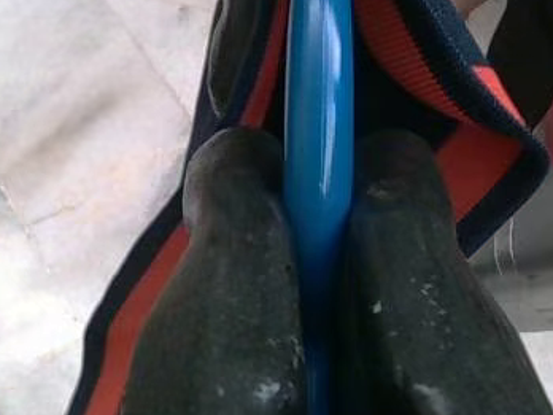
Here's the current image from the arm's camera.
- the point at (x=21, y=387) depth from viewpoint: 790 mm
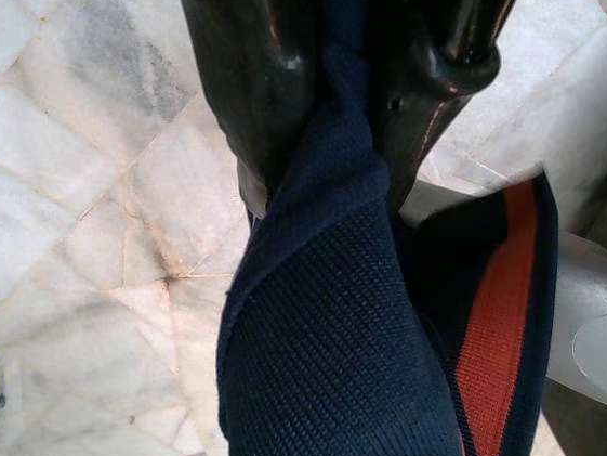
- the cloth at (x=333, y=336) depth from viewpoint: 58 mm
